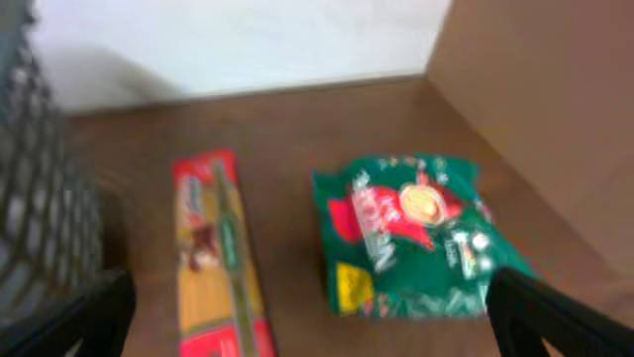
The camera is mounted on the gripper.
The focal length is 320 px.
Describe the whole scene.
Two colourful packets lie on a brown surface: a narrow red and orange one, and a wider green one with red and yellow markings. A dark textured object stands at the left edge, with a white surface behind and a brown panel on the right. Dark gripper fingers show at the lower corners, and the image is blurry.
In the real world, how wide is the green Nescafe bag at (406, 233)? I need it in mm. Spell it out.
Two hundred seven millimetres.
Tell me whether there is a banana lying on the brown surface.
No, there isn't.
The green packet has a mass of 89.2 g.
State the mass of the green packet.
The green packet has a mass of 89.2 g.
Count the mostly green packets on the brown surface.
There is one mostly green packet.
